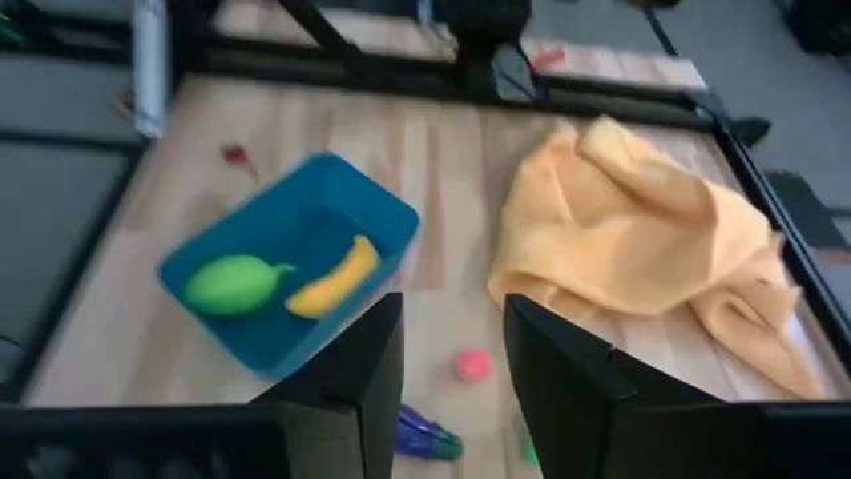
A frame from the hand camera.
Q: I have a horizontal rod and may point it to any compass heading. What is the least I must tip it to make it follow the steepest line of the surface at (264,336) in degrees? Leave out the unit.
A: 1
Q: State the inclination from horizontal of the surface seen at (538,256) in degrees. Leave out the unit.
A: 2
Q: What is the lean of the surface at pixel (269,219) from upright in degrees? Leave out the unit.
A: 7
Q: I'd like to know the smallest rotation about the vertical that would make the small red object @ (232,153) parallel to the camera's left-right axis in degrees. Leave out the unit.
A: 25
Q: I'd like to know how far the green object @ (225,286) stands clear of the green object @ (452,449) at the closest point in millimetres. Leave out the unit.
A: 172
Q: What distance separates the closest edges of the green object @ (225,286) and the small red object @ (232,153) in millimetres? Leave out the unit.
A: 133
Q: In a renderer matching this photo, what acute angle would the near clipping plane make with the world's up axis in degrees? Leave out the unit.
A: 55
